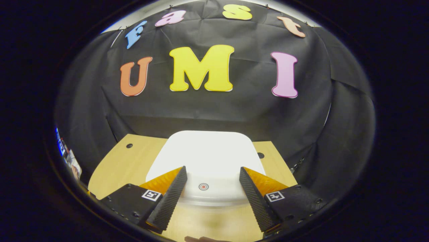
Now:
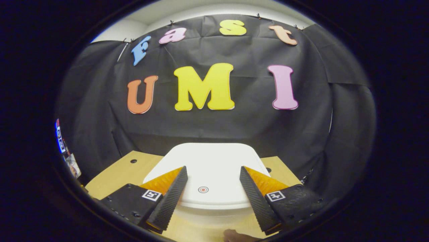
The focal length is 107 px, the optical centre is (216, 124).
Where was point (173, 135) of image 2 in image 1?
[168, 117]
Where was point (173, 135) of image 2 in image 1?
[168, 116]
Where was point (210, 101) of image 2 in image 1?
[207, 82]
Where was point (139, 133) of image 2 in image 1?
[134, 116]
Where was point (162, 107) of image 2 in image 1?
[156, 87]
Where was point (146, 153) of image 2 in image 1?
[141, 135]
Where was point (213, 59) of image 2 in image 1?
[213, 40]
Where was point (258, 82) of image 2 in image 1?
[260, 67]
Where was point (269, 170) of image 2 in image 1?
[262, 155]
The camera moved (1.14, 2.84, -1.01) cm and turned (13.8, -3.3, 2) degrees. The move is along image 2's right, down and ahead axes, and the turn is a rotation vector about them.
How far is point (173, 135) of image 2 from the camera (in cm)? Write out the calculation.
In image 1: (168, 117)
Lens distortion: small
With the camera's turn undone = (168, 117) rotated by (-13.8, 3.3, -2) degrees = (175, 144)
Disparity in y = 144 - 135 = 9 px, too small to triangulate
Depth ~ 63.5 cm
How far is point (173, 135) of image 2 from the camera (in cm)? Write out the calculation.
In image 1: (168, 116)
Lens distortion: small
With the camera's turn undone = (168, 116) rotated by (-13.8, 3.3, -2) degrees = (175, 143)
Disparity in y = 143 - 135 = 8 px, too small to triangulate
Depth ~ 63.4 cm
